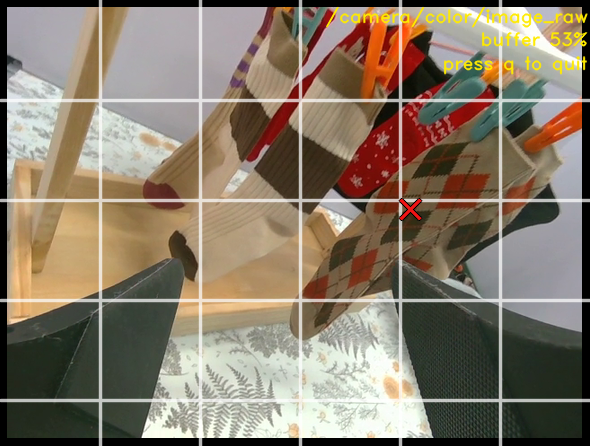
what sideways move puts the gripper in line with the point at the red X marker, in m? right by 0.118 metres
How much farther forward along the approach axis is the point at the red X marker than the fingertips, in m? 0.146 metres
